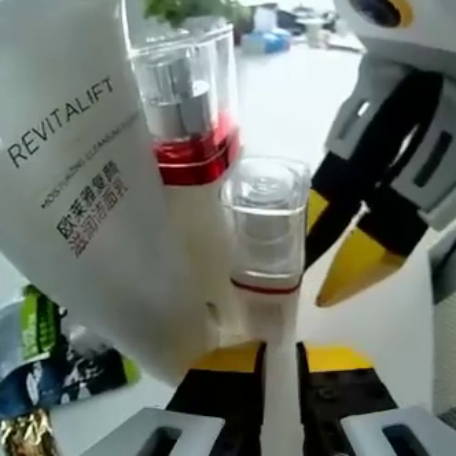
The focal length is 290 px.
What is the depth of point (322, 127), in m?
0.378
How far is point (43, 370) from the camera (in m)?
0.138
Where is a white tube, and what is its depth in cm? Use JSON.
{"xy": [43, 125], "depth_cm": 3.8}
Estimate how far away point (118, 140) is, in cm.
5.9
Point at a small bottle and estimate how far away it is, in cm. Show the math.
Pixel: (265, 188)
Edges: (231, 246), (302, 251)
Apparent size = √((302 − 231)² + (251 − 246)²) = 71 px
Real size ≈ 2.4 cm
Distance from the camera = focal length × real size / apparent size = 290 × 2.4 / 71 = 9.8 cm
